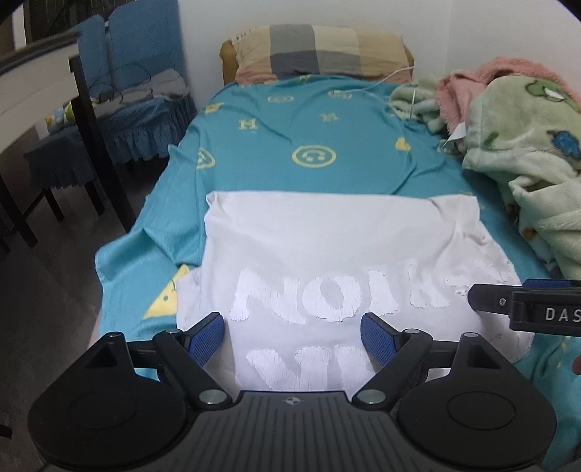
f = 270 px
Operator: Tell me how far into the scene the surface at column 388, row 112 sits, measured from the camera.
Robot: 608 millimetres
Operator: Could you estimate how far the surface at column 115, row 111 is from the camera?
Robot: 726 millimetres
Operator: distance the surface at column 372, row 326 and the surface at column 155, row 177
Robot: 1296 millimetres
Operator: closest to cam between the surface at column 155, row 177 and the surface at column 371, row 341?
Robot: the surface at column 371, row 341
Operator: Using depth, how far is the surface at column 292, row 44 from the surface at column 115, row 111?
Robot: 693 millimetres
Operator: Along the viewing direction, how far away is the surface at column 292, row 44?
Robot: 785 millimetres
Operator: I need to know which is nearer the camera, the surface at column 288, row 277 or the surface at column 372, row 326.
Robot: the surface at column 372, row 326
